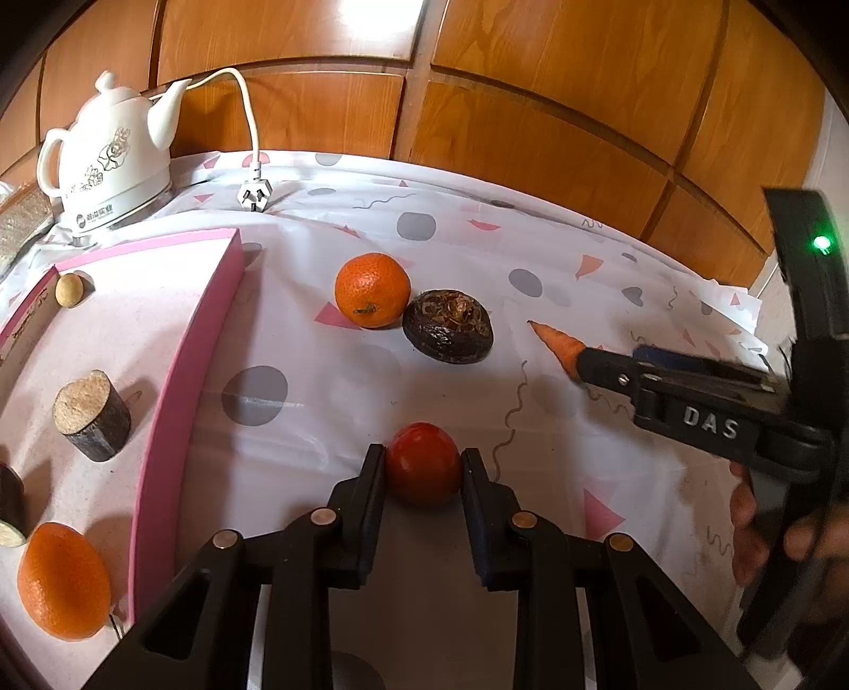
- Is the orange at column 372, row 286 wider than what fits between fingers that open to 90 millimeters?
- No
- Tell me whether the red tomato at column 423, row 458 needs to go down or up in the image to reach the orange at column 372, row 286.
- Up
- Looking at this image, is the red tomato at column 423, row 458 narrow enough for a gripper whose fingers open to 60 millimeters?
- Yes
